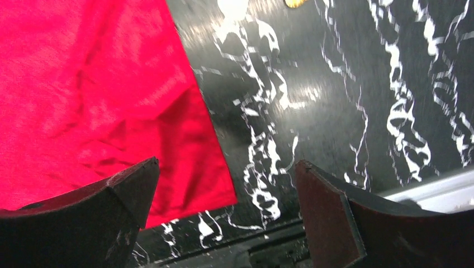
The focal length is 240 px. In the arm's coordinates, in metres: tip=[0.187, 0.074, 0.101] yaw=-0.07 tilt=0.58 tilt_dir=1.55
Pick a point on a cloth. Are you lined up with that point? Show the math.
Cloth: at (103, 107)
Going straight down, the gripper lands at: (231, 127)
Error right in the picture ≈ -0.123 m
Error up in the picture ≈ 0.020 m
Picture right, in the arm's axes = (cos(yaw), sin(yaw)) = (cos(-0.07), sin(-0.07)) = (0.998, -0.070)
Picture up, in the arm's axes = (-sin(yaw), cos(yaw)) = (0.070, 0.998)
Move = error right × picture right + error up × picture up = -0.123 × (0.998, -0.070) + 0.020 × (0.070, 0.998) = (-0.121, 0.029) m
Goal = tip + move = (0.187, 0.074) + (-0.121, 0.029) = (0.066, 0.103) m
Distance to move = √((-0.121)² + 0.029²) = 0.124 m
Lined up (within 0.02 m)? 0.124 ≥ 0.02, so no
